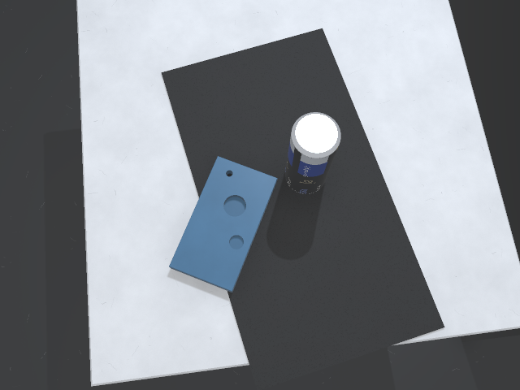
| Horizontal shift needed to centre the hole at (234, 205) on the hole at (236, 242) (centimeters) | 5 centimeters |
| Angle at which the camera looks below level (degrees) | 73 deg |
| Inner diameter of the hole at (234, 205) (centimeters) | 3 centimeters |
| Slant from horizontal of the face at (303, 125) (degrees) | 1 deg |
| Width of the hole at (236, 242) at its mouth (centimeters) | 2 centimeters |
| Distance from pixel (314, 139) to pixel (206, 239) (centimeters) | 19 centimeters |
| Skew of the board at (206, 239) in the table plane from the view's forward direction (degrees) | 19 deg |
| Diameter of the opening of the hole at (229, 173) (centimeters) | 1 centimeter |
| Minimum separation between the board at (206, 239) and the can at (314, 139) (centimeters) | 1 centimeter |
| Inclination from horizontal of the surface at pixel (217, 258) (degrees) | 0 deg |
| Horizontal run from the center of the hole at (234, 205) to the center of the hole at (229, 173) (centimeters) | 4 centimeters |
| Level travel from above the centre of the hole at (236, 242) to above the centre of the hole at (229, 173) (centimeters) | 9 centimeters |
